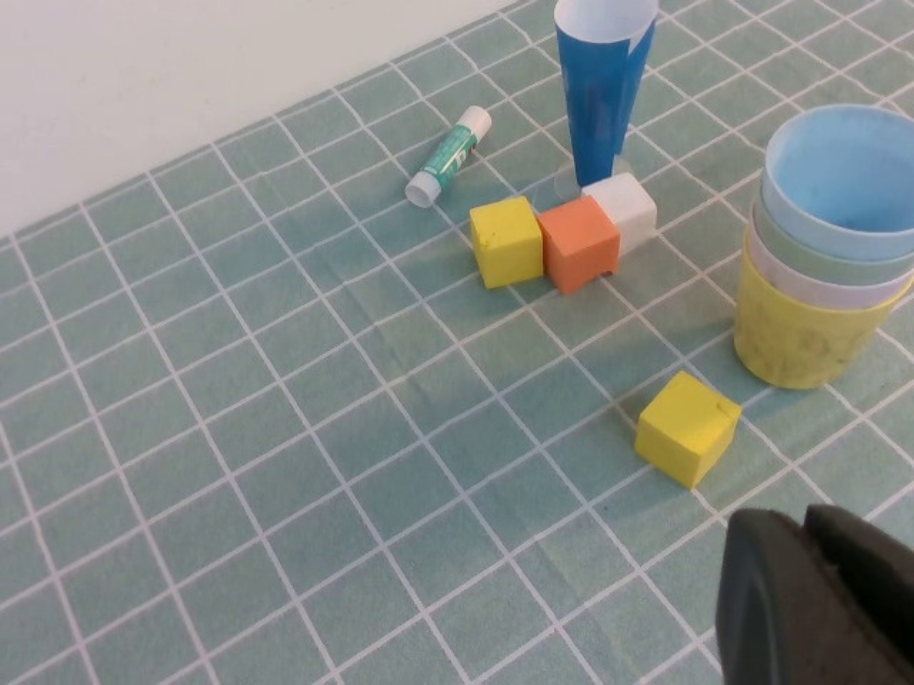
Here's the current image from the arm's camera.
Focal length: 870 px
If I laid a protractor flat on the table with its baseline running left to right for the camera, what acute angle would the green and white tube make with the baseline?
approximately 57 deg
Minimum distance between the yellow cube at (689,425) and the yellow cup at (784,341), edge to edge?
approximately 3.3 cm
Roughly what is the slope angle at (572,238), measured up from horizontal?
approximately 3 deg
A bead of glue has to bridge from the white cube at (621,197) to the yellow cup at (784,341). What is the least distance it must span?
approximately 8.2 cm
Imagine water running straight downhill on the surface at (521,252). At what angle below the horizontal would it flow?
approximately 89 deg
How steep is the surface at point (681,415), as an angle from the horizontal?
approximately 1 deg
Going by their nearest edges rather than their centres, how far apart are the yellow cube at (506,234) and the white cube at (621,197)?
approximately 3.6 cm
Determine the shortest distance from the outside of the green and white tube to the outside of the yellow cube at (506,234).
approximately 5.0 cm
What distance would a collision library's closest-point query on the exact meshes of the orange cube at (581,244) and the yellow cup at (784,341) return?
approximately 7.3 cm
